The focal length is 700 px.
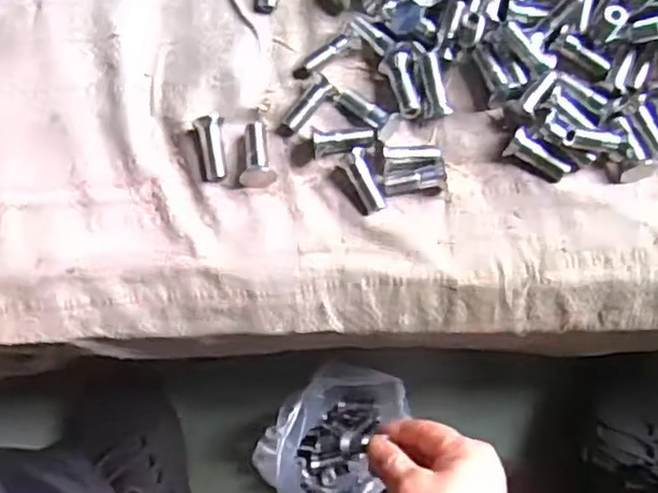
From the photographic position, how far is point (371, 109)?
15.36 inches

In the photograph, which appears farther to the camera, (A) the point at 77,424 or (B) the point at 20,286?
(A) the point at 77,424

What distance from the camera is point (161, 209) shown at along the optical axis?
15.33 inches

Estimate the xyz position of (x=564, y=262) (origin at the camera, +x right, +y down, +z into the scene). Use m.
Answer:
(0.127, 0.008, 0.376)

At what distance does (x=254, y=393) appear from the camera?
2.141ft

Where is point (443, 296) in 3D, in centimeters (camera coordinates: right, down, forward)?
(6.2, 2.7, 37.9)

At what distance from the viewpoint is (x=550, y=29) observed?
39.5 cm

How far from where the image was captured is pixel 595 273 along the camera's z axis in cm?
37.6

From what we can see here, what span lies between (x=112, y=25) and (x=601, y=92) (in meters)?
0.288

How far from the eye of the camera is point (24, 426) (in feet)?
2.100

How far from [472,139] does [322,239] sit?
0.104 meters

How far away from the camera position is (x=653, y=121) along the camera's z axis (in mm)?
390

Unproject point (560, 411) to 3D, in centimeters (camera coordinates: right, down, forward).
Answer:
(20.0, 14.2, 60.1)

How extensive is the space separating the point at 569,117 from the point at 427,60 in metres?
0.085

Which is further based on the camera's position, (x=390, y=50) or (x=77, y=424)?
(x=77, y=424)

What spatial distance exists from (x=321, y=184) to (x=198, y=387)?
33.6 centimetres

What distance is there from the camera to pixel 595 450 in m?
0.560

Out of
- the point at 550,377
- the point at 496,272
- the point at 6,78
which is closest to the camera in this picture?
the point at 496,272

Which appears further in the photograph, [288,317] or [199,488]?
[199,488]

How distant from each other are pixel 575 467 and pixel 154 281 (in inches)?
15.30

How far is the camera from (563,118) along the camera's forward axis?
0.387 m

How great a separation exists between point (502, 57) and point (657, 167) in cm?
10.6

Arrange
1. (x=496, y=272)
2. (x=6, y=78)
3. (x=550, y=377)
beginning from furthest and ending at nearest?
(x=550, y=377) → (x=6, y=78) → (x=496, y=272)
